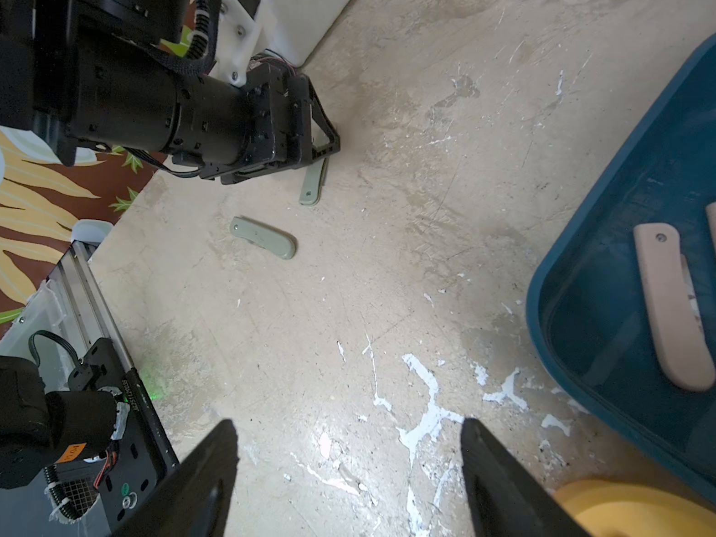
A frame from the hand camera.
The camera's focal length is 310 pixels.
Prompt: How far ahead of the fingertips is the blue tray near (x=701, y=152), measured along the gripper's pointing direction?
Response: The blue tray near (x=701, y=152): 0.166 metres.

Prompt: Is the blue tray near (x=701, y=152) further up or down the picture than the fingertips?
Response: The blue tray near (x=701, y=152) is further up in the picture.

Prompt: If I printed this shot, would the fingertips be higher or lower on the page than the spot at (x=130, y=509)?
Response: In the shot, the fingertips appear higher than the spot at (x=130, y=509).

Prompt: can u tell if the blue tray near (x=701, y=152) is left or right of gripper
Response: Right.

